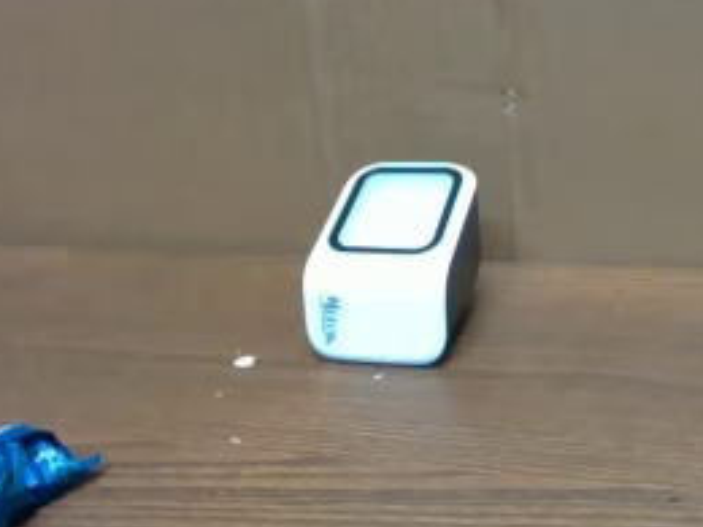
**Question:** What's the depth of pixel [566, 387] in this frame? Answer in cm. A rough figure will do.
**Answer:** approx. 48 cm

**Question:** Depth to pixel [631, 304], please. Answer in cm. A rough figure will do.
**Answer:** approx. 56 cm

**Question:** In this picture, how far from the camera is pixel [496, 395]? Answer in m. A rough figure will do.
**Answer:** approx. 0.48 m

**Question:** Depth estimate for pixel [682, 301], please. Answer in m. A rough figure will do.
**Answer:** approx. 0.56 m

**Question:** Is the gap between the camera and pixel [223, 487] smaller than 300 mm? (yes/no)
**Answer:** no

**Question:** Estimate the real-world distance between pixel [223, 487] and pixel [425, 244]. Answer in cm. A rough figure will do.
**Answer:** approx. 18 cm

